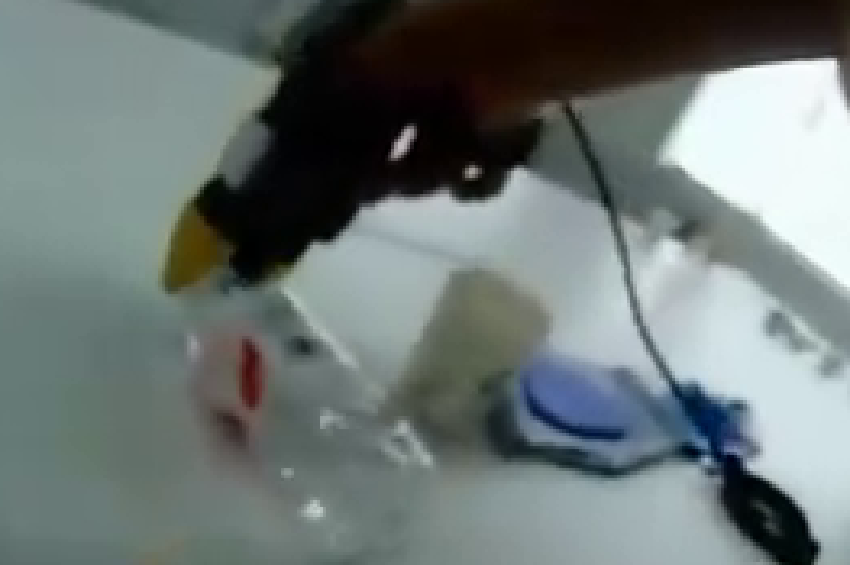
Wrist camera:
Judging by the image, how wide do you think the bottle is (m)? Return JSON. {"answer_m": 0.072}
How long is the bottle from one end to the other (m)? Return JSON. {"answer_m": 0.133}
